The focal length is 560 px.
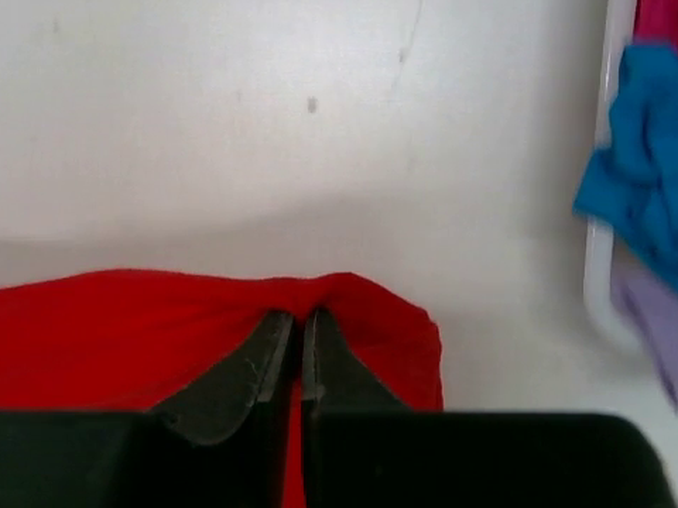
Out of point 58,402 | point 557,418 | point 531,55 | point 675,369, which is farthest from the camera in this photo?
point 58,402

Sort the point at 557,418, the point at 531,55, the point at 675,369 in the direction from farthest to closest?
the point at 531,55 → the point at 675,369 → the point at 557,418

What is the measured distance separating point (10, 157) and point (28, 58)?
80 mm

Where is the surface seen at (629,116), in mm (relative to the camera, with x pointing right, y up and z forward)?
(151, 72, 291)

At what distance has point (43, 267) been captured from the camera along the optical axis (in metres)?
0.45

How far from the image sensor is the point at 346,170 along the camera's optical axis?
0.42 meters

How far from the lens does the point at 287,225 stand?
426 millimetres

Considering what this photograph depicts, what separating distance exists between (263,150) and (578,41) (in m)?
0.24

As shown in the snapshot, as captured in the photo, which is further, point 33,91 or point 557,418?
point 33,91

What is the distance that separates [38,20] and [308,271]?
0.29 m

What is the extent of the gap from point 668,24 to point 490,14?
0.14 metres

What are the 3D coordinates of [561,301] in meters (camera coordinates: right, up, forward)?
(0.166, -0.035, 0.416)

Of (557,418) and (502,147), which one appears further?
(502,147)

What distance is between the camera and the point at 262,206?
0.43m

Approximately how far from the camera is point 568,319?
418 millimetres

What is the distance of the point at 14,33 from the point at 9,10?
18 mm

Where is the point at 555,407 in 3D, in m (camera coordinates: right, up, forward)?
(0.166, -0.118, 0.427)

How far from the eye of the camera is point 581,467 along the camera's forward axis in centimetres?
3.3

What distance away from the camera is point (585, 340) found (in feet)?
1.37

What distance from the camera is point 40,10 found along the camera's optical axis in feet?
1.39

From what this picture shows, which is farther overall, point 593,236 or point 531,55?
point 531,55

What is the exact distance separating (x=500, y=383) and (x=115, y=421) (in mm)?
425

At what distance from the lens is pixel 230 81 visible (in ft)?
1.37
